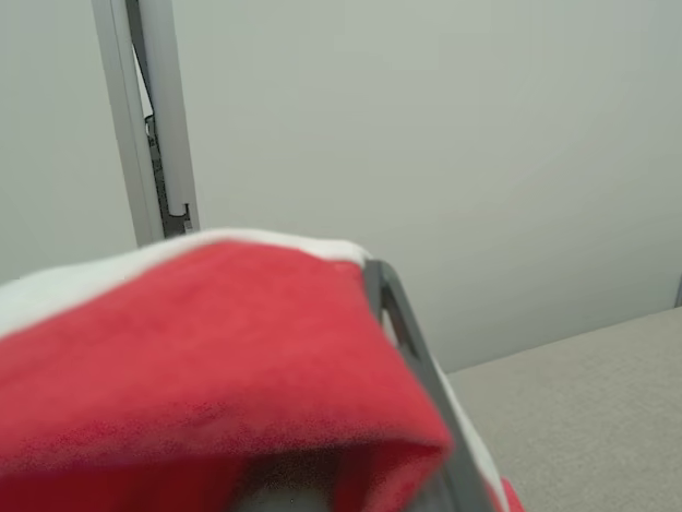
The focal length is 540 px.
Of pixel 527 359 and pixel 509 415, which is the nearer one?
pixel 509 415

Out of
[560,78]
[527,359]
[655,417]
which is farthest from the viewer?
[560,78]

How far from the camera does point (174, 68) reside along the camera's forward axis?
1.992 feet

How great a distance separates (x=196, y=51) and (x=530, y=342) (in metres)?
0.804

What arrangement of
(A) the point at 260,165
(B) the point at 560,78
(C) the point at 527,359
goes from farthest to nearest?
(B) the point at 560,78 > (A) the point at 260,165 > (C) the point at 527,359

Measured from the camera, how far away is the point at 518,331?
1016 millimetres

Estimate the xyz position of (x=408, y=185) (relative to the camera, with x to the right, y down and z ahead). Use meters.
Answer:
(0.100, -0.106, 0.785)

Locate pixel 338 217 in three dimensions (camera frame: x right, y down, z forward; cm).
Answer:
(-0.3, -5.6, 76.5)

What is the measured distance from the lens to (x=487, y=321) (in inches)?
38.25

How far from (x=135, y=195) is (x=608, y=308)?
944mm

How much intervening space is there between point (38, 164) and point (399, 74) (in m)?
0.450

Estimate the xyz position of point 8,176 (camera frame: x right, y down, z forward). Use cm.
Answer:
(-36.0, -8.7, 58.4)

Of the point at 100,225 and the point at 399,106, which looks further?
the point at 399,106

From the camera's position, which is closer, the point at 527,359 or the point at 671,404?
the point at 671,404

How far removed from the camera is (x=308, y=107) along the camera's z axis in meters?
0.680

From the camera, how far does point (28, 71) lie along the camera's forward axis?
554mm

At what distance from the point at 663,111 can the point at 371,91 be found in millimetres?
585

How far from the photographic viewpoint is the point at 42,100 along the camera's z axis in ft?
1.869

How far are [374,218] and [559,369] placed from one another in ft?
1.102

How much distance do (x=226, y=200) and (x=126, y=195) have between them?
11.9cm

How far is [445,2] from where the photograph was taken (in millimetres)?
687

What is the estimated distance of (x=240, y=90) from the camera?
0.641m

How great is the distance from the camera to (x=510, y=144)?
0.822 meters
